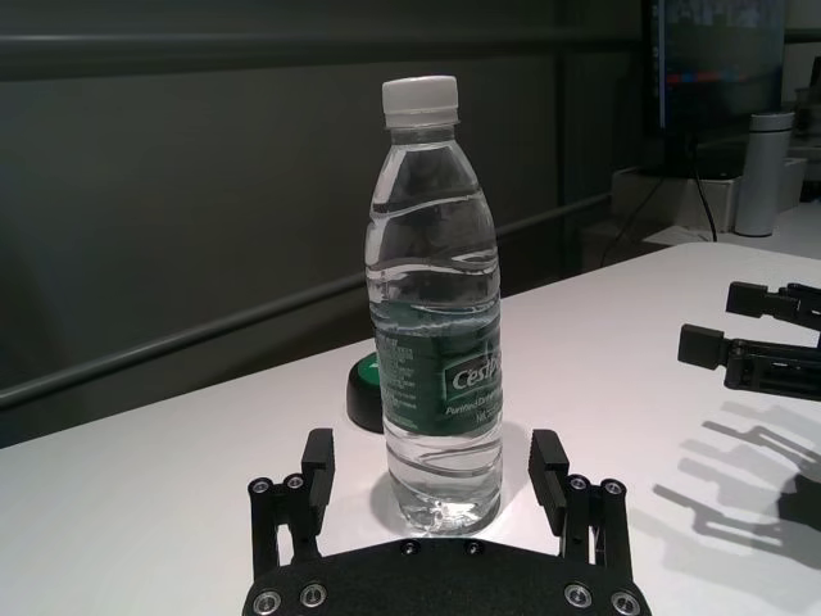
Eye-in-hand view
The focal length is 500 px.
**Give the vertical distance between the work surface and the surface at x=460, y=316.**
0.127 metres.

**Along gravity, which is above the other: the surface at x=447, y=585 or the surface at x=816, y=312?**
The surface at x=447, y=585.

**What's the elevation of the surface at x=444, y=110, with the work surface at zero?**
0.217 metres.

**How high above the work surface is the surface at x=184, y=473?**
0.000 metres.

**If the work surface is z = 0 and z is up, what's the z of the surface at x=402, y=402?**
0.082 metres.

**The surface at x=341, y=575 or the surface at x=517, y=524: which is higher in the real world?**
The surface at x=341, y=575.

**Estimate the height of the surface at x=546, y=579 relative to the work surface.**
0.131 metres.

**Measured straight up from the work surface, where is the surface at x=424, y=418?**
0.075 metres.

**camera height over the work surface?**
0.220 metres.

